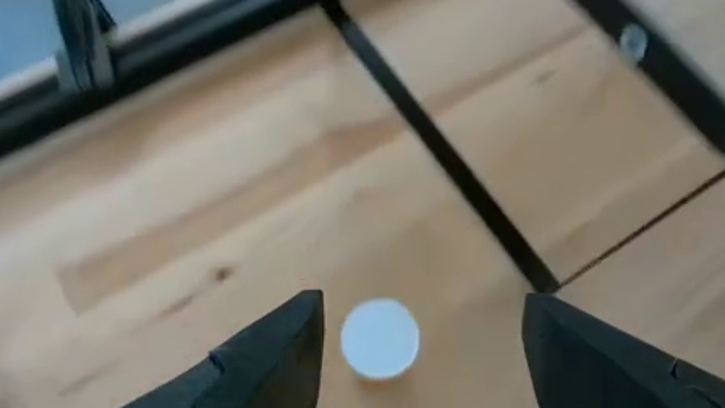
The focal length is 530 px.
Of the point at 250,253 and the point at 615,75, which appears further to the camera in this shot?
the point at 615,75

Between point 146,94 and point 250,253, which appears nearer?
point 250,253

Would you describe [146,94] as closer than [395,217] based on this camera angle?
No

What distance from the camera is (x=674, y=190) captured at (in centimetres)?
25.6

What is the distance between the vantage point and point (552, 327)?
8.9cm

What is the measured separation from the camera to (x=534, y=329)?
0.096 m

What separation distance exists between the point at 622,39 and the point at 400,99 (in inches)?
5.22

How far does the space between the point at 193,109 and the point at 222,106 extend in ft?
0.049

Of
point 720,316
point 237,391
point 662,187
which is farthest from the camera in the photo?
point 662,187

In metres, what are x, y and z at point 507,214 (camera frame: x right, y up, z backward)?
(0.071, -0.005, -0.253)

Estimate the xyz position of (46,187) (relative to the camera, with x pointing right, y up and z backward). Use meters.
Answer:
(-0.154, 0.008, -0.262)

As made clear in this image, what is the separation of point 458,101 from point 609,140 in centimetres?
8.1

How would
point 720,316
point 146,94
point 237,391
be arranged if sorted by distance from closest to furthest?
point 237,391
point 720,316
point 146,94

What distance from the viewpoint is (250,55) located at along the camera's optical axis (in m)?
0.291

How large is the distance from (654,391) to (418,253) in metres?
0.184

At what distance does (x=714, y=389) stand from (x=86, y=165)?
27.6 centimetres

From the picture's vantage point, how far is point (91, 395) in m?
0.224

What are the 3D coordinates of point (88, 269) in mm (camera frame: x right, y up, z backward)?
(-126, -31, -246)

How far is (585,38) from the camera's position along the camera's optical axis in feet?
0.960

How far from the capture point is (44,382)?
8.93 inches

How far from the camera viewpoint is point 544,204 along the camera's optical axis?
0.254m

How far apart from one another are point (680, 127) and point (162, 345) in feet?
0.914

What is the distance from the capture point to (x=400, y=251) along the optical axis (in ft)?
0.809
